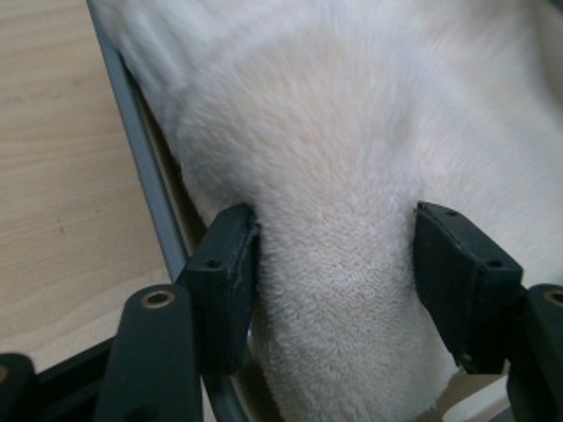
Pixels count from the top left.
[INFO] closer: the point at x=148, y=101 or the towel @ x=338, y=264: towel @ x=338, y=264
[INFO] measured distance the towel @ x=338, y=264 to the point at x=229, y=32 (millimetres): 81
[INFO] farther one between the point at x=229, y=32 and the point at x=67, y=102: point at x=67, y=102
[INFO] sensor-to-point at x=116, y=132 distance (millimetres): 224
